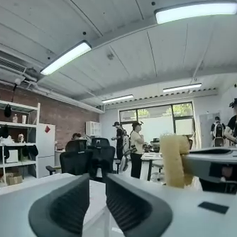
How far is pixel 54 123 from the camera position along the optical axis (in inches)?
120.04

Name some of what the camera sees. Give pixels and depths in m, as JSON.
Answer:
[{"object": "sponge", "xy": [176, 159], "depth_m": 0.156}]

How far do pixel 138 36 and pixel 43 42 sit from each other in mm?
1682

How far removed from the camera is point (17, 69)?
148.3cm

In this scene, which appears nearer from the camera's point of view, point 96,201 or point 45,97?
point 96,201

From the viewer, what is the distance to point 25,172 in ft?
6.029

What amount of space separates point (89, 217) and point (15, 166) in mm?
2608

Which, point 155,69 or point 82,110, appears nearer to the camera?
point 155,69

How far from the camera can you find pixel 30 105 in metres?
2.342

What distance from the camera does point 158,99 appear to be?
4.660 metres

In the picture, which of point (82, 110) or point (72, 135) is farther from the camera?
point (82, 110)

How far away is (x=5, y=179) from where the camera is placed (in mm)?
1058

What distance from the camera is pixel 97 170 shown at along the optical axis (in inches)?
61.42

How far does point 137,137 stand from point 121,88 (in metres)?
1.785

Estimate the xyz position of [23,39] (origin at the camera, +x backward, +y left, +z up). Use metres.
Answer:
(-1.133, 1.548, 1.425)

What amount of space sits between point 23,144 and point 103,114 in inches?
156.52

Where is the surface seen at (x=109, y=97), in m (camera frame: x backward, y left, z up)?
(-4.479, 0.358, 0.916)

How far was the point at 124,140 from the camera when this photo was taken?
2298mm
